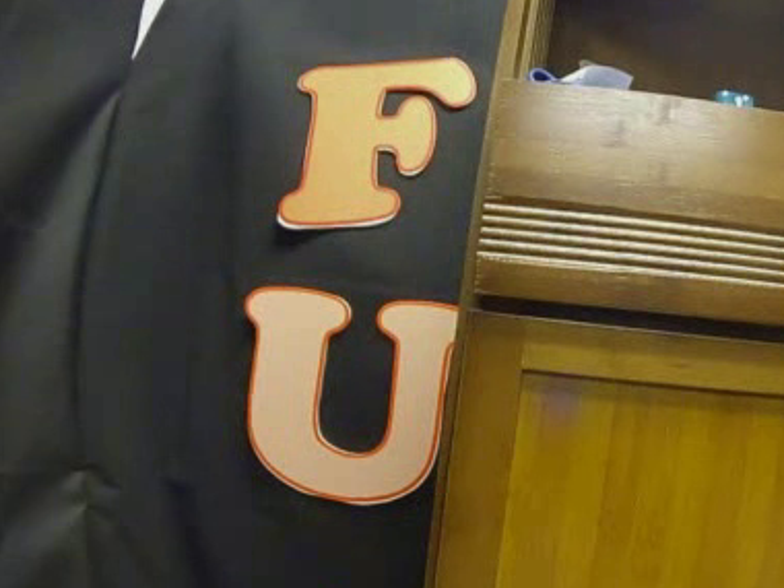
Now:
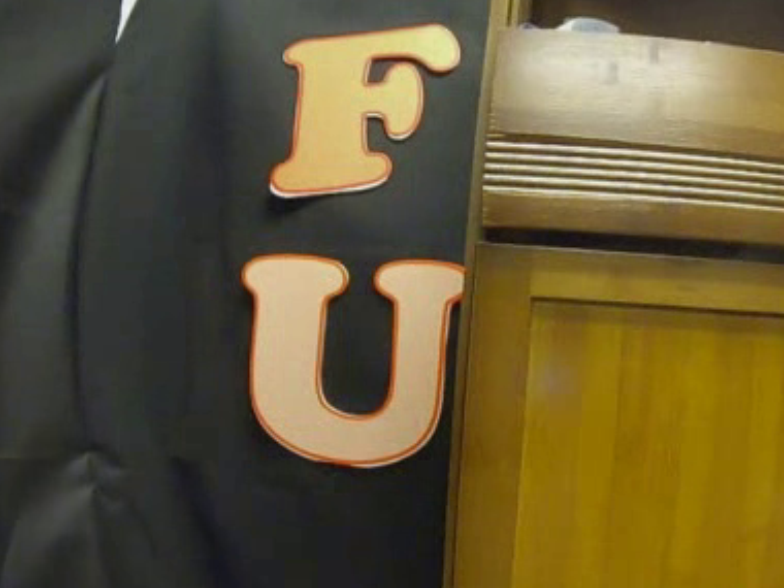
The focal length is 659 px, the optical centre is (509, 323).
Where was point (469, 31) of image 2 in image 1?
[483, 68]
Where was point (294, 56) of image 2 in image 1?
[308, 83]
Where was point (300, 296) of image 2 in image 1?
[301, 329]
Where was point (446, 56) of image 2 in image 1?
[461, 91]
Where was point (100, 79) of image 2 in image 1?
[113, 97]
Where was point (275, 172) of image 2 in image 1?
[283, 202]
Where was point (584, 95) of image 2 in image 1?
[588, 157]
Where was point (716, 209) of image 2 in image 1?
[718, 284]
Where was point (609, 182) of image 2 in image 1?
[608, 252]
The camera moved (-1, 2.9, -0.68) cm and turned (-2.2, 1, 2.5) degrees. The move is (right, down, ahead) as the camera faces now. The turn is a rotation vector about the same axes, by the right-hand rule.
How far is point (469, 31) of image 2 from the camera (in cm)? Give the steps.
In image 1: (483, 68)
Lens distortion: too large to triangulate
Depth ≈ 90.7 cm
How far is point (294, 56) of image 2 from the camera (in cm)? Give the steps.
In image 1: (308, 83)
Lens distortion: too large to triangulate
Depth ≈ 88.3 cm
